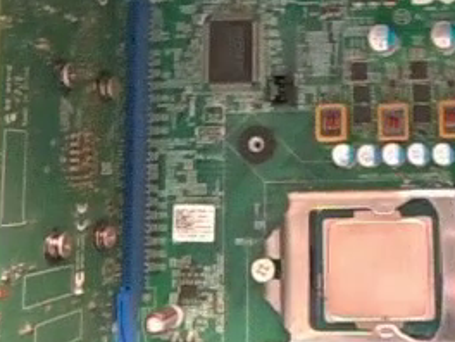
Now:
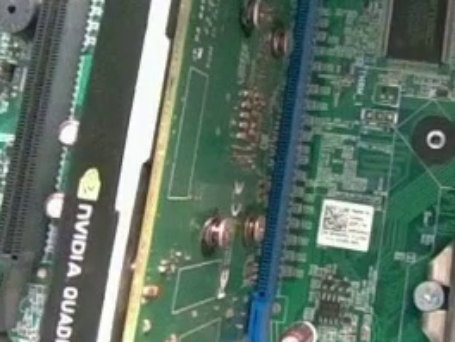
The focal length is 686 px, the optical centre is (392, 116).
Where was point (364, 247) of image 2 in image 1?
[210, 239]
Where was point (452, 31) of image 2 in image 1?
[259, 55]
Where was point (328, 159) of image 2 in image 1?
[173, 172]
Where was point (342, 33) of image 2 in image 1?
[172, 68]
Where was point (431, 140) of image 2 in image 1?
[253, 145]
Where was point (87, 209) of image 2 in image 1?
out of view
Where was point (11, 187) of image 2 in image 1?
out of view
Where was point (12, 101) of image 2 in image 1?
out of view
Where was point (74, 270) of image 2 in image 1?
out of view
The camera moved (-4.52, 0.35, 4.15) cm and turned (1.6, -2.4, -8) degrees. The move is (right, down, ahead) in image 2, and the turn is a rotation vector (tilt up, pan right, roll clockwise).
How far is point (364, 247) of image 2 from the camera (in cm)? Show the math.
Same point in image 1: (210, 239)
Lens distortion: small
Corrected for the turn = (210, 239) rotated by (-1.6, 2.4, 8) degrees = (223, 233)
Disparity in x = 223 - 364 = -141 px
Pixels from centre = 223 - 392 = -169 px
Depth = (focal length * move right - pixels from centre * move ahead) / disparity = (686 * (-4.52) - (-169) * 4.15) / (-141) = (-3100.72 - (-701.35)) / (-141) = -2399.37 / (-141) = 17.0 cm
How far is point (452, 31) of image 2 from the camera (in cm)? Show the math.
Same point in image 1: (259, 55)
Lens distortion: small
Corrected for the turn = (259, 55) rotated by (-1.6, 2.4, 8) degrees = (297, 59)
Disparity in x = 297 - 452 = -155 px
Pixels from centre = 297 - 392 = -95 px
Depth = (focal length * move right - pixels from centre * move ahead) / disparity = (686 * (-4.52) - (-95) * 4.15) / (-155) = (-3100.72 - (-394.25)) / (-155) = -2706.47 / (-155) = 17.5 cm
